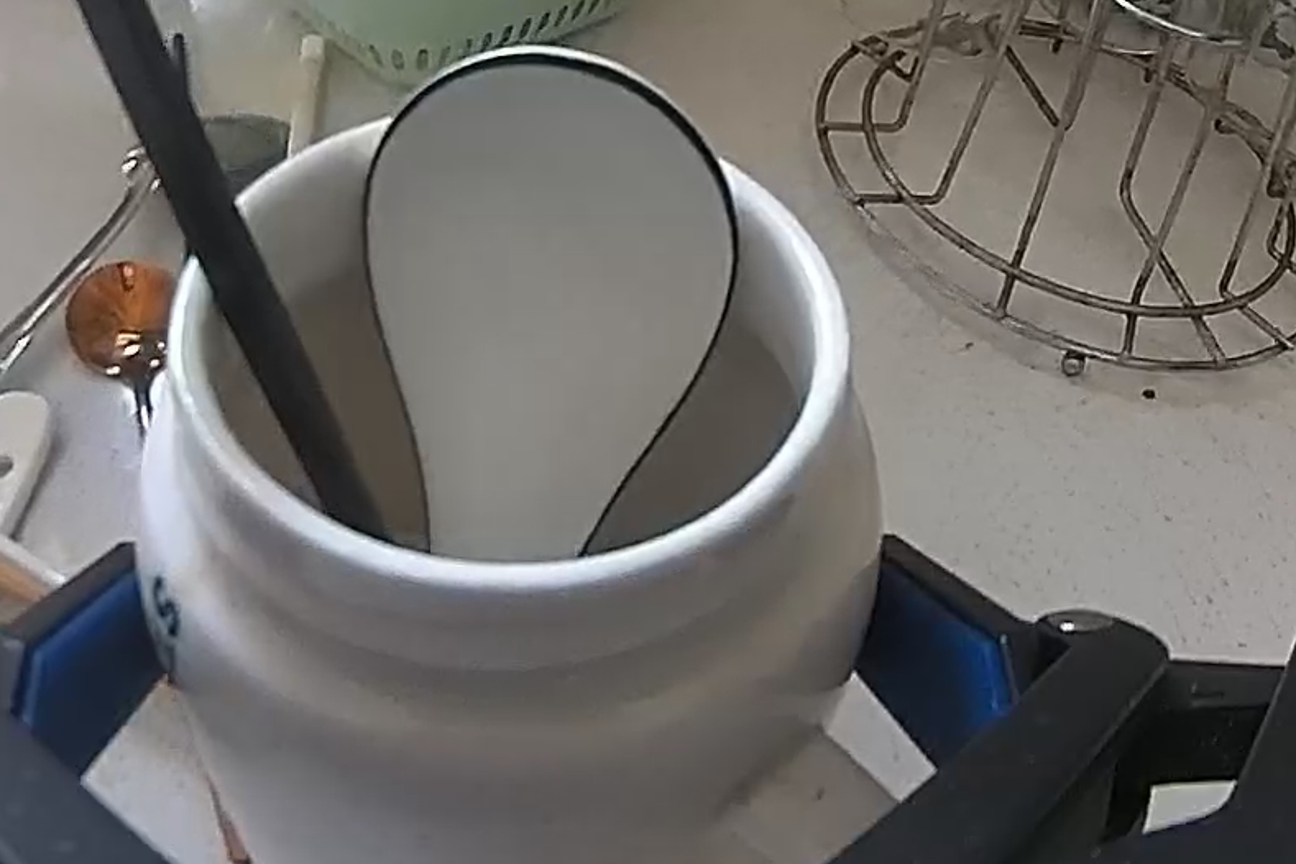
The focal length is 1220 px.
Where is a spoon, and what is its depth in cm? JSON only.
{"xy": [549, 275], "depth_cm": 12.0}
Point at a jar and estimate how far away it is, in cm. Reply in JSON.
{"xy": [510, 585], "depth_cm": 8.4}
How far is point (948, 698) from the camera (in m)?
0.096
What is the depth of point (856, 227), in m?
0.318
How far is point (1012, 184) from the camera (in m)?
0.331
